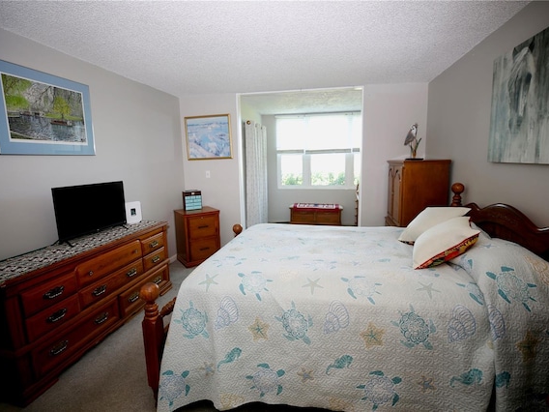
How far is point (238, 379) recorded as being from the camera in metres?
1.40

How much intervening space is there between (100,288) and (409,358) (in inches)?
88.8

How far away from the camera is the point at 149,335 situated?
145 centimetres

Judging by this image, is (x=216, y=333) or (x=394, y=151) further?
(x=394, y=151)

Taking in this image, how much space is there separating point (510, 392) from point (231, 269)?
149cm

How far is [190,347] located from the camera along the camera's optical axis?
1433mm

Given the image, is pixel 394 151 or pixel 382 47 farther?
pixel 394 151

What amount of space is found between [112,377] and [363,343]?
1734mm

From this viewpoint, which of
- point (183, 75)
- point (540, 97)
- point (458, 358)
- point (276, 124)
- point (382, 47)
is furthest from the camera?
point (276, 124)

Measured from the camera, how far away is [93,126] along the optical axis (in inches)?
104

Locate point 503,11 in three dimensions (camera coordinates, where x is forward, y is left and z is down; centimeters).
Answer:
(169, -154, -131)

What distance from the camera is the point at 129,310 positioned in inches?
96.7

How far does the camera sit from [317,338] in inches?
51.4

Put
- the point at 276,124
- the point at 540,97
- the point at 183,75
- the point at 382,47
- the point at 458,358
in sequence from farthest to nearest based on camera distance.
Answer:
the point at 276,124
the point at 183,75
the point at 382,47
the point at 540,97
the point at 458,358

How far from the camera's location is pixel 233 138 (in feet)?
13.1

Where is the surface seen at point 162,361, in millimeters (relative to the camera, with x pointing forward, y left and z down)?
(1442, 609, 851)

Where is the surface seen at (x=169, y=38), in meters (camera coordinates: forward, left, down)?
(2.10, 0.83, -1.34)

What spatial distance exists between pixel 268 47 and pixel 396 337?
2373mm

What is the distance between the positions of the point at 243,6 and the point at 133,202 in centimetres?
223

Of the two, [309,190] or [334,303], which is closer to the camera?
[334,303]

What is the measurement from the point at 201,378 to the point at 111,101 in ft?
9.38

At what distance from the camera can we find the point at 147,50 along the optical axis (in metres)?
2.33

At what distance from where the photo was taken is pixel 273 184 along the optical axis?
6070mm
